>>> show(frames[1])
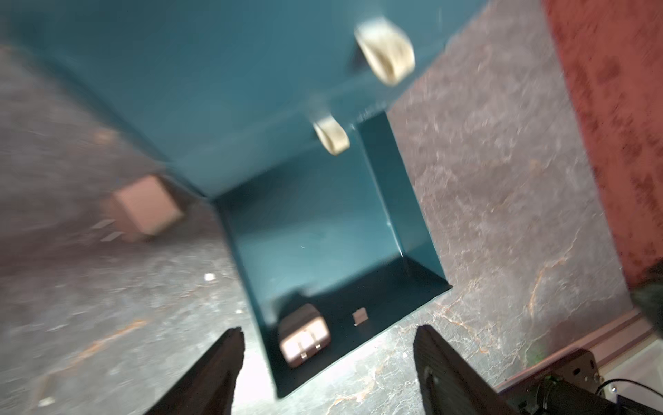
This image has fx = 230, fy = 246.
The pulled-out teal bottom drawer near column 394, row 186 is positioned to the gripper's right.
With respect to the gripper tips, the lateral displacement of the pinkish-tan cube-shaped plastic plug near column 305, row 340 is 0.8 inches to the left.
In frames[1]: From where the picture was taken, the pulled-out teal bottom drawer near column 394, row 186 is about 10.5 inches away.
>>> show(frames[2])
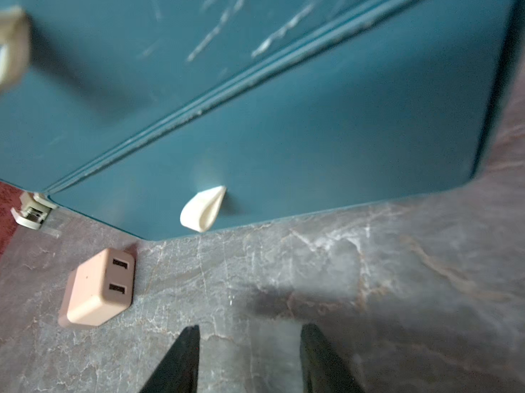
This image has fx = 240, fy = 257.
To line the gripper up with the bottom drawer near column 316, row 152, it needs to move 0.9 inches to the right.
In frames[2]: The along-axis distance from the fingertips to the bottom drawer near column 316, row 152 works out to 0.7 inches.
